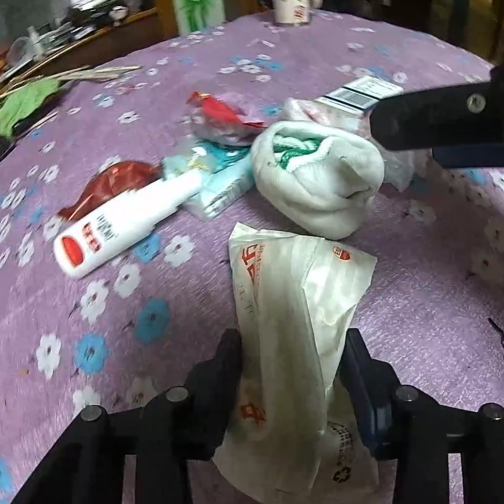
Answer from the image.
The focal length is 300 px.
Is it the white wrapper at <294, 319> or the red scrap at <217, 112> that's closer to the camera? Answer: The white wrapper
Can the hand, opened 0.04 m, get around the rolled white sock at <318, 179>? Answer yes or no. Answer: No
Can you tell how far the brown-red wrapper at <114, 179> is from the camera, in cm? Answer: 15 cm
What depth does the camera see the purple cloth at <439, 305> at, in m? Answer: 0.14 m
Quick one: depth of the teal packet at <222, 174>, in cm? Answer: 17 cm
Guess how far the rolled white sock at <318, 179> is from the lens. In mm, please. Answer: 125 mm
